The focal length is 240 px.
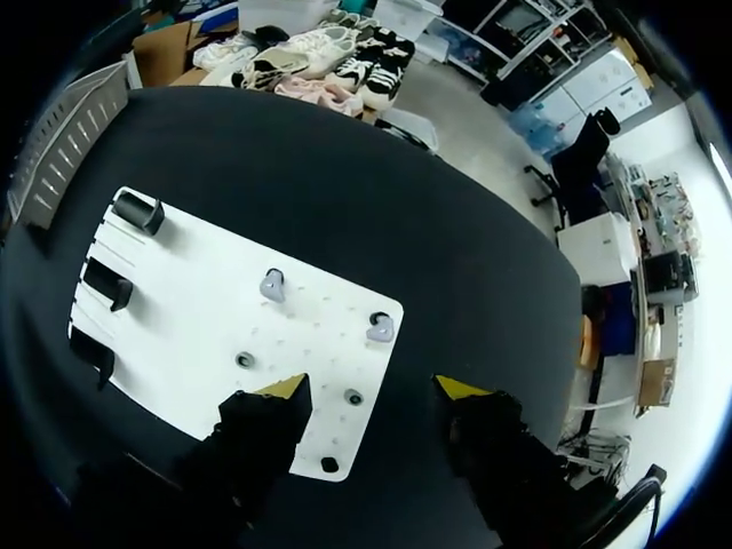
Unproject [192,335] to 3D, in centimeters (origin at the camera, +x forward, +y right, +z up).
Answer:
(13.4, -12.6, -3.4)

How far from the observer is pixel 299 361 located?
0.157 m

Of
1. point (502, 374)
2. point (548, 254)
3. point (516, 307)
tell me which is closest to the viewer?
point (502, 374)

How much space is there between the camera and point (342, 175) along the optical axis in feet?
0.662

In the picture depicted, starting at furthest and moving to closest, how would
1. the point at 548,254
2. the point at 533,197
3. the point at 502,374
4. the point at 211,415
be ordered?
1. the point at 533,197
2. the point at 548,254
3. the point at 502,374
4. the point at 211,415

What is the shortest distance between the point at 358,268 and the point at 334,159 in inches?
4.26

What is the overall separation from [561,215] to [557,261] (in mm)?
2060

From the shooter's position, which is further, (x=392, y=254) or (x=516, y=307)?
(x=516, y=307)

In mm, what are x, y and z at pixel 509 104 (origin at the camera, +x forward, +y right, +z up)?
(1791, 1555, 2056)

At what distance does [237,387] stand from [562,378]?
1.378 ft

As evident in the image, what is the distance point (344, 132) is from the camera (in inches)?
8.35

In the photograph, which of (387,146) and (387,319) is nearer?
(387,319)

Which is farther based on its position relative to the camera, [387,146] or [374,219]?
[387,146]

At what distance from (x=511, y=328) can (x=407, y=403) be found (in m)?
0.149

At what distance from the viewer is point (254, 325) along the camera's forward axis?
0.151m

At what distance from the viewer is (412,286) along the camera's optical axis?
0.672 feet

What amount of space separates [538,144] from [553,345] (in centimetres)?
266.9

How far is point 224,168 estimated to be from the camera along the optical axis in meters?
0.167

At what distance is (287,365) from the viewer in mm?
154

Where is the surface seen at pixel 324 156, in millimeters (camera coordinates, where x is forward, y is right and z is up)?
(199, -44, 123)

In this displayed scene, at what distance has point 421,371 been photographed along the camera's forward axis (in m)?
0.194

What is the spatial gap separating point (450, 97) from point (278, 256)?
2269mm

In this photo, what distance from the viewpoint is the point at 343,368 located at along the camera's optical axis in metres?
0.166
